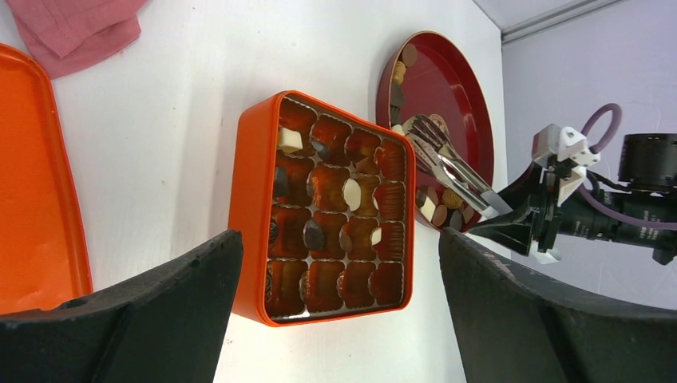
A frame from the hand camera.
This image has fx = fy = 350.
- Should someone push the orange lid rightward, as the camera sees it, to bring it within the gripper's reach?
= yes
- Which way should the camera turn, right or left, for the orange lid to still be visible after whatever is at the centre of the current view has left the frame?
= left
